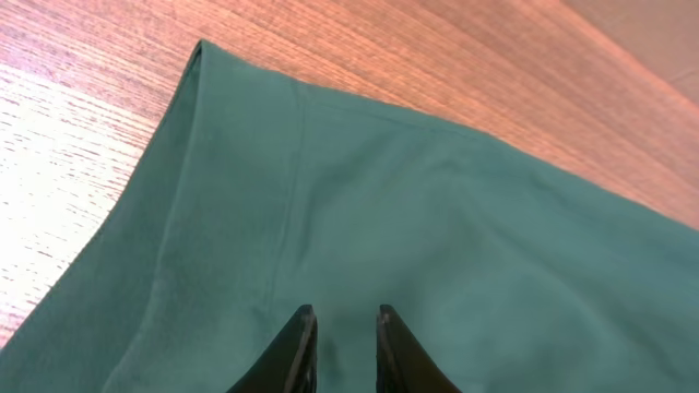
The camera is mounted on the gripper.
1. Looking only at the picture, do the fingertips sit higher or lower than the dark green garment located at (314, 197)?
Lower
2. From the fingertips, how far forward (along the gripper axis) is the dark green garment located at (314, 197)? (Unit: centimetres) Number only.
7
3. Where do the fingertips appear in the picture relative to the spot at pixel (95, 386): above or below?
Above
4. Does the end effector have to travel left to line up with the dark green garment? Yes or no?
Yes
